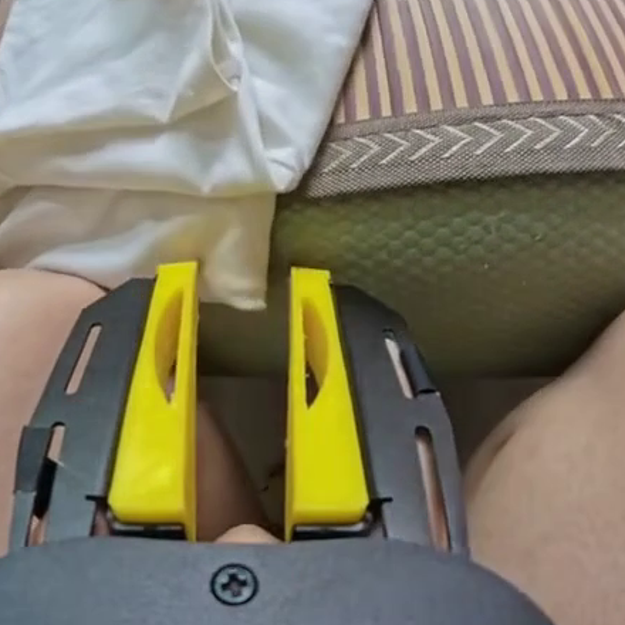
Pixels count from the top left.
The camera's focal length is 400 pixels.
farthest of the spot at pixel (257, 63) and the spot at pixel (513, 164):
the spot at pixel (257, 63)
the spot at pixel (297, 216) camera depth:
16.8 centimeters
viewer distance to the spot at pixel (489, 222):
14.9 centimeters
